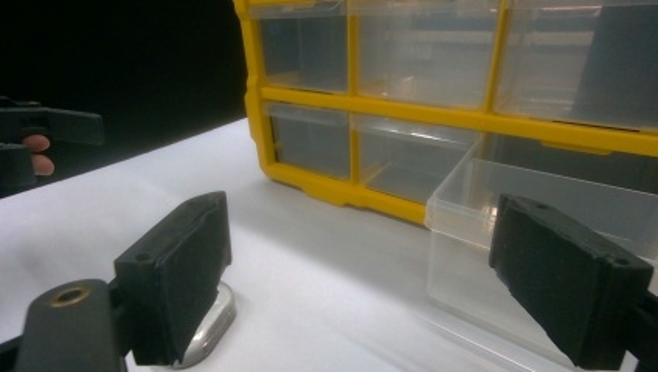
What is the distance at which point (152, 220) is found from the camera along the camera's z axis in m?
0.369

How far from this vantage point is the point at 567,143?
0.738ft

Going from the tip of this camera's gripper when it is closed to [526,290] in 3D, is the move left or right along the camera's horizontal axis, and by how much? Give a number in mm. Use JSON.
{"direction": "right", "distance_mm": 36}

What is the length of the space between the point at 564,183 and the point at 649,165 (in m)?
0.059

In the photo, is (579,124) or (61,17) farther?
(61,17)

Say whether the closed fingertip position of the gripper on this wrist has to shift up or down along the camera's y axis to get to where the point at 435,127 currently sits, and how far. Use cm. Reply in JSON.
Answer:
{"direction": "up", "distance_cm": 5.5}

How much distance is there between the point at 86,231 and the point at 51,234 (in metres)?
0.035

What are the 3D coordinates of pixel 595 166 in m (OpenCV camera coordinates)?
(0.180, -0.013, 0.226)

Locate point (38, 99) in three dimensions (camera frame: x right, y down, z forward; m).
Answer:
(-0.382, -0.113, 0.441)

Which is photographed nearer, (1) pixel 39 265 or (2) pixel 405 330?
(2) pixel 405 330

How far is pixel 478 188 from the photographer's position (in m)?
0.238

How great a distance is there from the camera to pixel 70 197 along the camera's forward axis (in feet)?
1.382

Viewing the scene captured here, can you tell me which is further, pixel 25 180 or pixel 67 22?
pixel 67 22

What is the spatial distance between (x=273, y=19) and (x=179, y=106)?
31.8 centimetres

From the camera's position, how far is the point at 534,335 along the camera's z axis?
18.0 centimetres

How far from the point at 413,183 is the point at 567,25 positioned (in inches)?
6.51

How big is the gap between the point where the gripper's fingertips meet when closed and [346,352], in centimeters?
14.8

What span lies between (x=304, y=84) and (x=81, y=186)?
338mm

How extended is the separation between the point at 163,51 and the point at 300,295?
1.568 feet

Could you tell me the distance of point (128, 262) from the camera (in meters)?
0.061

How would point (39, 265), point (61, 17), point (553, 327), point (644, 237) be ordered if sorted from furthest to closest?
point (61, 17) > point (39, 265) > point (644, 237) > point (553, 327)

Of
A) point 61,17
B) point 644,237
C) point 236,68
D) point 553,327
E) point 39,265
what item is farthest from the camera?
point 236,68

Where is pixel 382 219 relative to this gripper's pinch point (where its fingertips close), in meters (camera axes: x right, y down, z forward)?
(0.047, 0.028, 0.237)

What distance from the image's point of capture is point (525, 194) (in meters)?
0.220

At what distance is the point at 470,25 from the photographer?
24.1cm

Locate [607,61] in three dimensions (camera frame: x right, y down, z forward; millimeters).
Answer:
(168, -75, 202)

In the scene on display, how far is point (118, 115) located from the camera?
1.694 ft
